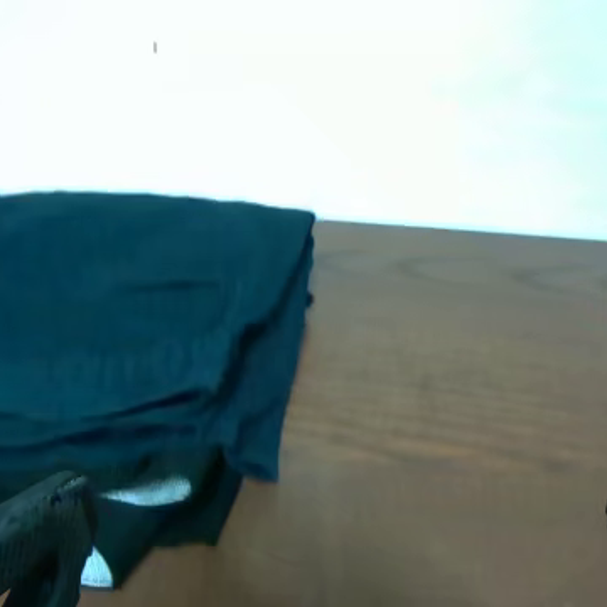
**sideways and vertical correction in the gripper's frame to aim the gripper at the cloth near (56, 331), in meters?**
Left: 0.163 meters, then down: 0.072 meters

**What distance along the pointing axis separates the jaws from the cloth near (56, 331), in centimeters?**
19.0 centimeters

